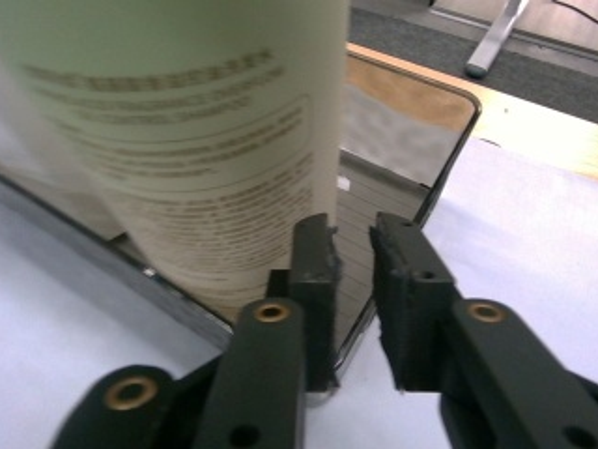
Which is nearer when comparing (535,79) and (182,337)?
(182,337)

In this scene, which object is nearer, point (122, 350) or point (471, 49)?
point (122, 350)

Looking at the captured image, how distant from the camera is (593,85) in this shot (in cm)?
122.6

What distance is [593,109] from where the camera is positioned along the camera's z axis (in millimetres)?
1173

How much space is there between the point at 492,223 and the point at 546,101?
3.956 ft

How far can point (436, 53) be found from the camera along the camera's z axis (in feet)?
4.40

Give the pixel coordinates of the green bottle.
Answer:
(182,141)

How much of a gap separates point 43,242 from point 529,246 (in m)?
0.29

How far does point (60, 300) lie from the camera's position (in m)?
0.23

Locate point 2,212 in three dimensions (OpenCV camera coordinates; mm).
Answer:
(-187, -8, 263)

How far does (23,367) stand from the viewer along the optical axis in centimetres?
21.1

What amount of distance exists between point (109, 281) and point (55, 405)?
0.214 feet

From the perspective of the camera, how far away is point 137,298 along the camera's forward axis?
0.23 metres

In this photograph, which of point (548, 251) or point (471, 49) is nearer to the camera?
point (548, 251)

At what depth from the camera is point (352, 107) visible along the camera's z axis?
243 mm

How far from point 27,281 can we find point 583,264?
1.043ft

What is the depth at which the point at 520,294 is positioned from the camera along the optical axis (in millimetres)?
217

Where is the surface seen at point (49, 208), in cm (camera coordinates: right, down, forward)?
(-9.9, -0.6, 16.6)
